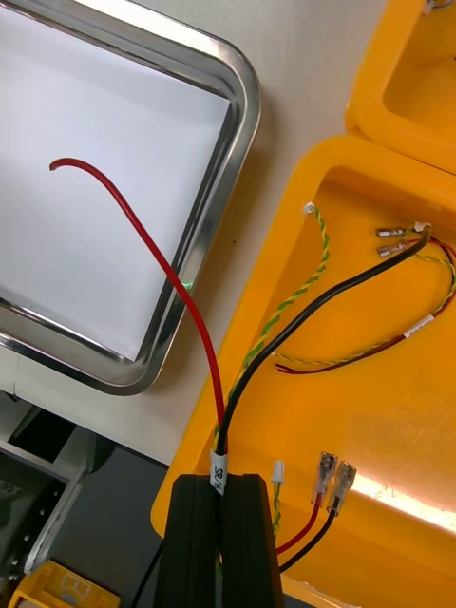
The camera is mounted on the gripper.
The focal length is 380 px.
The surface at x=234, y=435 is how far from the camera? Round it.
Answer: Roughly 33 centimeters from the viewpoint.
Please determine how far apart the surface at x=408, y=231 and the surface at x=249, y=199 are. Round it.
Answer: Estimated: 11 centimeters.
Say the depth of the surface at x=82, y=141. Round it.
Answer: The camera is 27 centimeters from the surface at x=82, y=141.
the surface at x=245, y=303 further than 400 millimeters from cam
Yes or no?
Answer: no
